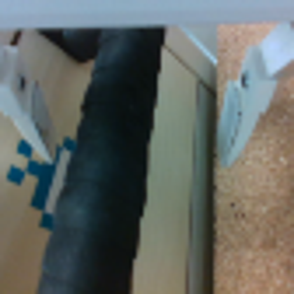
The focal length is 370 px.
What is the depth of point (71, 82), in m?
0.238
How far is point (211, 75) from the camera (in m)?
0.378
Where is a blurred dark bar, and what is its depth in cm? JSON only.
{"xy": [113, 159], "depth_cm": 13.3}
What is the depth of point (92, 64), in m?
0.254
